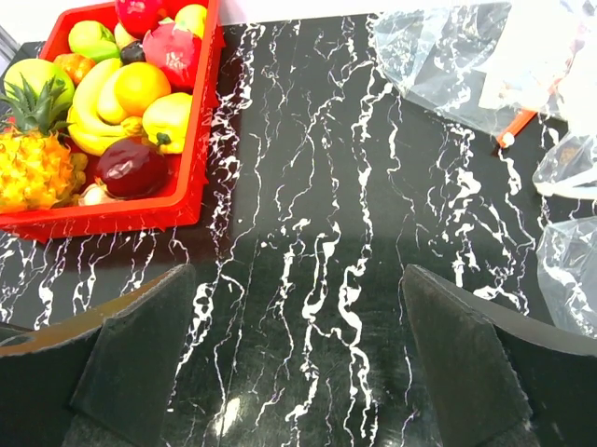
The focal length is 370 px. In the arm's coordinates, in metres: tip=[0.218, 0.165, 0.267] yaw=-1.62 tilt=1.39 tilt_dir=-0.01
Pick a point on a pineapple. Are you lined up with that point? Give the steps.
Pineapple: pixel (42, 176)
Spot straight below the gripper: (349, 367)
Gap right in the image ~ -0.334 m
Gap up in the image ~ 0.204 m
Image right, in the arm's axes = (cos(yaw), sin(yaw)) = (cos(-1.62), sin(-1.62)) = (-0.049, -0.999)
Image up, in the arm's axes = (-sin(yaw), cos(yaw)) = (0.999, -0.049)
Move = gap right * image right + gap up * image up = -0.334 * (-0.049, -0.999) + 0.204 * (0.999, -0.049) = (0.220, 0.324) m
New position = tip + move = (0.218, 0.165) + (0.220, 0.324) = (0.438, 0.489) m
Length of the move = sqrt(0.220**2 + 0.324**2) = 0.392 m
Lined up (within 0.02 m)? 0.392 >= 0.02, so no
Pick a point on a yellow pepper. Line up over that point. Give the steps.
Yellow pepper: pixel (166, 115)
Spot straight below the gripper: (349, 367)
Gap right in the image ~ -0.212 m
Gap up in the image ~ 0.307 m
Image right, in the arm's axes = (cos(yaw), sin(yaw)) = (cos(-1.62), sin(-1.62)) = (-0.049, -0.999)
Image up, in the arm's axes = (-sin(yaw), cos(yaw)) = (0.999, -0.049)
Move = gap right * image right + gap up * image up = -0.212 * (-0.049, -0.999) + 0.307 * (0.999, -0.049) = (0.317, 0.197) m
New position = tip + move = (0.218, 0.165) + (0.317, 0.197) = (0.535, 0.362) m
Length of the move = sqrt(0.317**2 + 0.197**2) = 0.373 m
Lined up before the move (within 0.02 m)? 0.373 >= 0.02, so no
